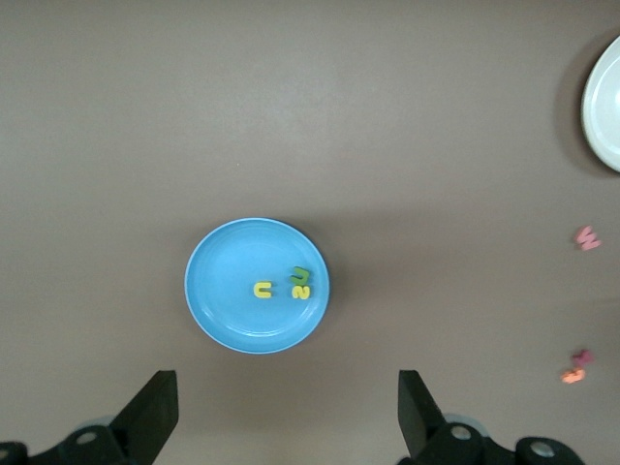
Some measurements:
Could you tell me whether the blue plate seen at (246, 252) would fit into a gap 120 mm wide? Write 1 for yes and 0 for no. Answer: 0
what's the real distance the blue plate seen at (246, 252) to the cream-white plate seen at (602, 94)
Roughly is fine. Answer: 520 mm.
